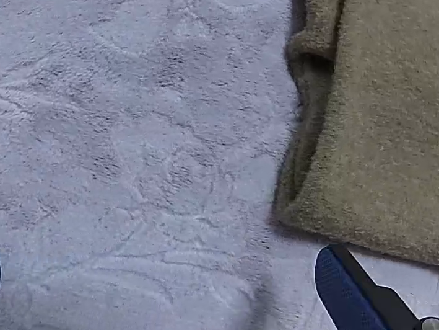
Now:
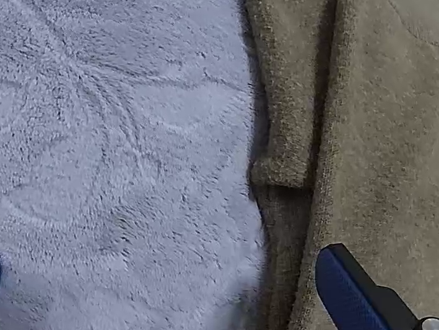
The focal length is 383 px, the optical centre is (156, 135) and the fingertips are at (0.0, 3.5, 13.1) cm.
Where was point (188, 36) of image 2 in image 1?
out of view
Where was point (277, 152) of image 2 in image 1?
[308, 25]
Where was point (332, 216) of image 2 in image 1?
[354, 75]
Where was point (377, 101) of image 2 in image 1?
[401, 6]
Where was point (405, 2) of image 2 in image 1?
out of view
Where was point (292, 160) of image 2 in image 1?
[321, 31]
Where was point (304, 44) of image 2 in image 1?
out of view
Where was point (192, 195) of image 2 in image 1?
[237, 56]
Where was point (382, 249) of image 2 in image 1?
[409, 125]
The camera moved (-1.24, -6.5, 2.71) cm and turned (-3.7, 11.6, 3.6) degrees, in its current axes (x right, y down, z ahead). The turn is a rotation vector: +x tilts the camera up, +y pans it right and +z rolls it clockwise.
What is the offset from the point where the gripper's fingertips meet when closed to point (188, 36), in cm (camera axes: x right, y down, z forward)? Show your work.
Same point in image 1: out of view, so can't triangulate
Estimated depth ≈ 13.7 cm
Right of the camera = (x − centre x) × depth ÷ focal length = (188 − 156) × 13.7 ÷ 383 = 1.1 cm
Down from the camera = (y − centre y) × depth ÷ focal length = (36 − 135) × 13.7 ÷ 383 = -3.5 cm
Offset = (right, down, depth) − fingertips = (1.1, -3.5, 13.7) − (0.0, 3.5, 13.1) = (1.1, -7.0, 0.6) cm
Would closing now pinch that exact spot? no
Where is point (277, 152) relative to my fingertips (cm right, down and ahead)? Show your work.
Same point in image 1: (308, 25)
Lens distortion: too large to triangulate
Estimated depth ≈ 13.4 cm
Right of the camera ≈ 4.4 cm
Down from the camera ≈ 0.6 cm
Offset = (right, down, depth) − fingertips = (4.4, 0.6, 13.4) − (0.0, 3.5, 13.1) = (4.4, -2.9, 0.3) cm
Would closing now pinch that exact spot? no
